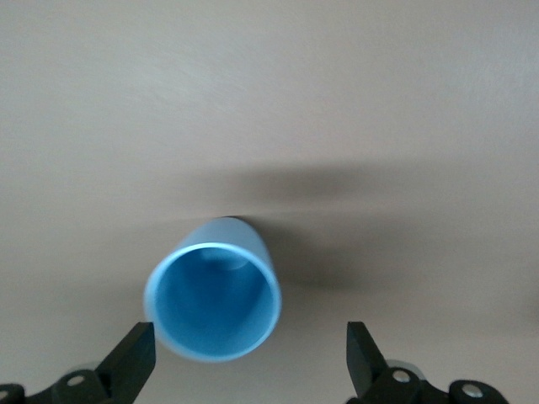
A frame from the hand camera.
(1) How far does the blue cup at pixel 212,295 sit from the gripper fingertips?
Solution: 9.9 centimeters.
